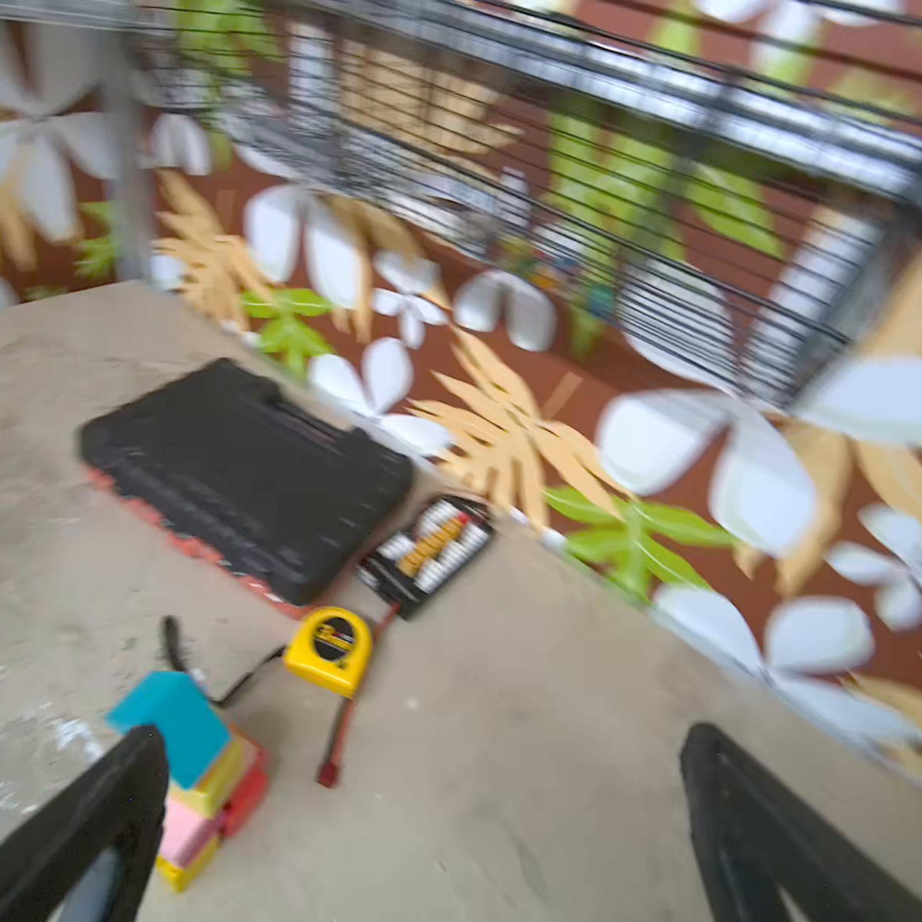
From the camera's view, is the claim 'the teal block at <165, 702> is not right of the yellow tape measure' mistaken? no
Which direction, left or right, must x grow across the image so that the teal block at <165, 702> gets a larger x than the yellow tape measure? left
With one ping from a sonar on the camera, would it pick up the echo off the teal block at <165, 702> before the one off the yellow tape measure? yes
Suppose a cable pulls the yellow tape measure and the teal block at <165, 702> toward the lens at the same speed. Does the yellow tape measure arrive first? no
